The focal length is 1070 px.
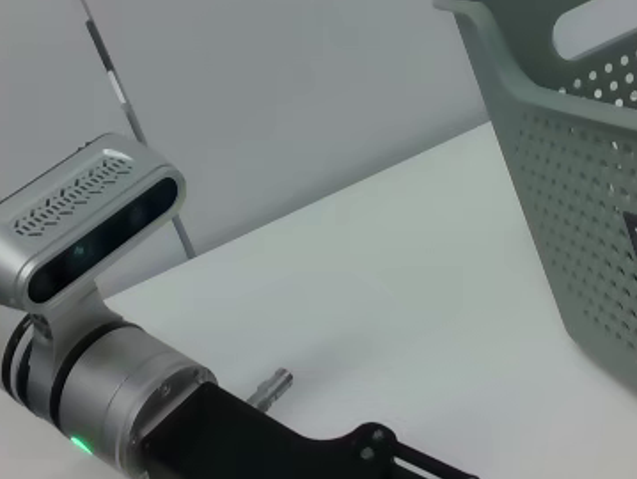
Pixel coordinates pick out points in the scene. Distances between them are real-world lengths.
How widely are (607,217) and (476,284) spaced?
232 mm

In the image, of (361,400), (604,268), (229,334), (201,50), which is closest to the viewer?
(604,268)

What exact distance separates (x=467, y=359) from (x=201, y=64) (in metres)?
0.41

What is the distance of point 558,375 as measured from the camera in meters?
0.55

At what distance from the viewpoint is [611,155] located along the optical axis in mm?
414

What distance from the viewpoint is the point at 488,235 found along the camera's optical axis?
73.3cm

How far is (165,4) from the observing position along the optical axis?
874 mm

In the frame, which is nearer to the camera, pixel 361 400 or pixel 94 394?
pixel 94 394

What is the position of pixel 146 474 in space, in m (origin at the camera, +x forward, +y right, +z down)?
(0.483, -0.076, 0.104)

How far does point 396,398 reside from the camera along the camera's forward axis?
0.59 metres

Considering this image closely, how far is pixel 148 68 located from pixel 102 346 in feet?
1.43

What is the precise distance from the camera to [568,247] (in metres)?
0.50

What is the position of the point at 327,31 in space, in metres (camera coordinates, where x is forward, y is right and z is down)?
(0.915, 0.008, -0.179)

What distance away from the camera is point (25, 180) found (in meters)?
0.88

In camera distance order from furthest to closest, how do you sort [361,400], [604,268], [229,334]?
1. [229,334]
2. [361,400]
3. [604,268]

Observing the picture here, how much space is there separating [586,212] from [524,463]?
0.398 ft

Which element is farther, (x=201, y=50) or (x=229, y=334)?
(x=201, y=50)

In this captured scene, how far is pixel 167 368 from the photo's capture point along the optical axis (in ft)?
1.59

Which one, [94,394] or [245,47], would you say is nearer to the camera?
[94,394]

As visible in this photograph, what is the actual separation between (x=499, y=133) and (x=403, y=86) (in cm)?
43.8

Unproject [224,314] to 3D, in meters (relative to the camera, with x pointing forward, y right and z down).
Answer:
(0.772, -0.067, 0.054)

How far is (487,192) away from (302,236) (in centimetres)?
15.2

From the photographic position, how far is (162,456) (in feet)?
1.53
